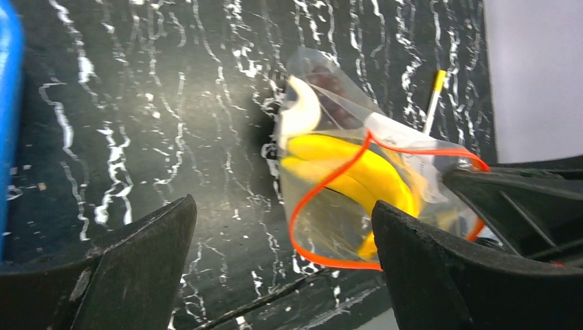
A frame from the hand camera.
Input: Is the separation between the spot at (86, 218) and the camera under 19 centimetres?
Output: No
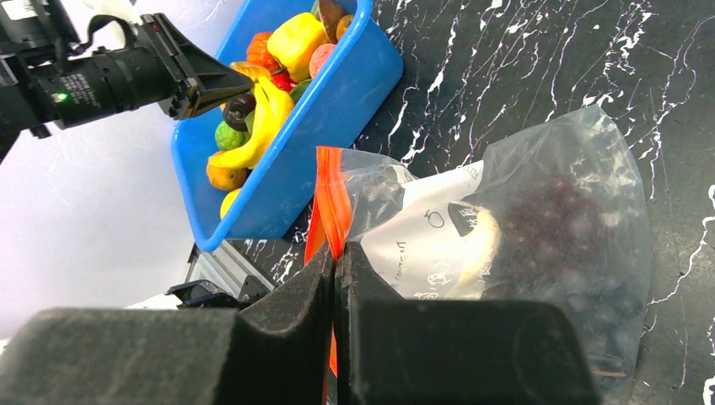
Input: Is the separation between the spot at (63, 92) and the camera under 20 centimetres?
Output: No
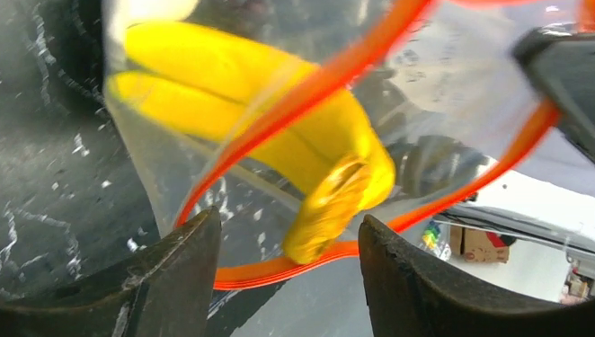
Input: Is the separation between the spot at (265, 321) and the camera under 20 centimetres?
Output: No
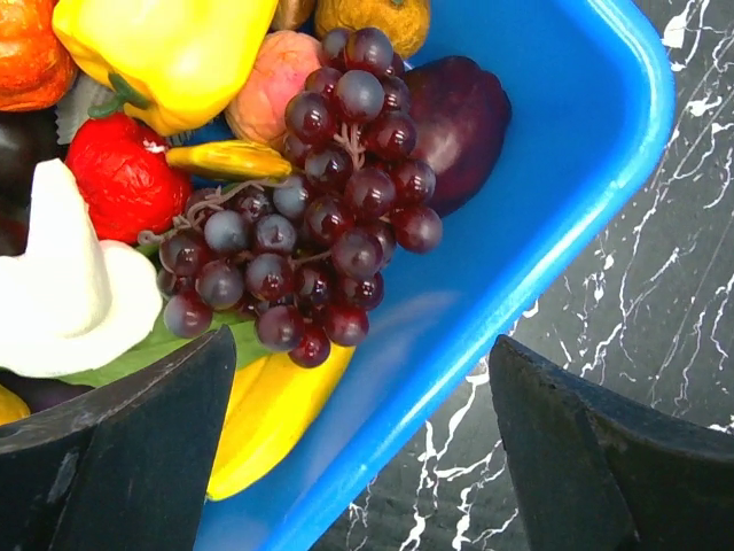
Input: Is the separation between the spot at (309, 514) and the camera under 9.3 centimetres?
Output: No
